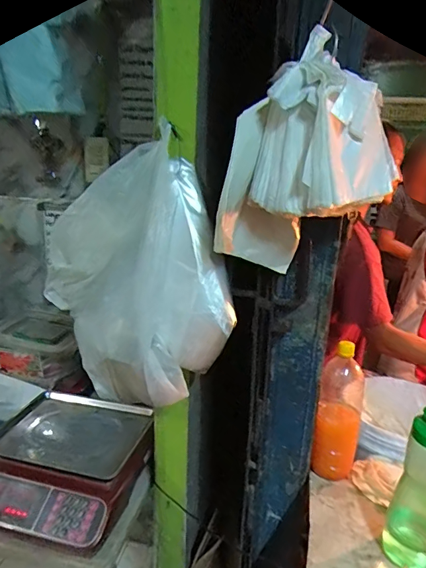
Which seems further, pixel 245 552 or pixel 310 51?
pixel 245 552

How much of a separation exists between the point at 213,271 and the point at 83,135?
0.687m

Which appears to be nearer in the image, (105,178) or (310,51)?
(310,51)

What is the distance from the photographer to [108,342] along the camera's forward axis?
2.412ft

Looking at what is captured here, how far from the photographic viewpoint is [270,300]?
0.743 m

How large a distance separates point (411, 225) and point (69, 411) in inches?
81.48

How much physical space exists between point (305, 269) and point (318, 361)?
18.2 centimetres

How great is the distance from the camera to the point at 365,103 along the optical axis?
1.875 ft

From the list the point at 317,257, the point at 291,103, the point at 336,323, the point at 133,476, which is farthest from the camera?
the point at 336,323

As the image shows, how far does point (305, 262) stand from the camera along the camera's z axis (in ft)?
2.386

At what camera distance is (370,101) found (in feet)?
1.916

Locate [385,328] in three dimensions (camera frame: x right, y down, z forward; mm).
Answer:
(471, 120, 1163)

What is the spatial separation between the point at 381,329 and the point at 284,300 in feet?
1.780

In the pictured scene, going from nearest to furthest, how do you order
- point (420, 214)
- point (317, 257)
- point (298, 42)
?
1. point (298, 42)
2. point (317, 257)
3. point (420, 214)

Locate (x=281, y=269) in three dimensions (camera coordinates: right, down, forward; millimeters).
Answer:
(113, -25, 704)

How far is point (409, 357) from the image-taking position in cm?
116.3

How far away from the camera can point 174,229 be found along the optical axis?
669 mm

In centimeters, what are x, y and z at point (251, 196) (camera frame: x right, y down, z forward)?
(5.5, -12.5, 60.6)

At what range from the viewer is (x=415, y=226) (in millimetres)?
2367

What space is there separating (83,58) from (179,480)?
1009 millimetres

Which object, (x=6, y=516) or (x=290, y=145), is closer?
(x=290, y=145)

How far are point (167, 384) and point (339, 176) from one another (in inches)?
15.54

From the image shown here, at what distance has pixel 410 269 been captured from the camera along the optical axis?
1.691 meters
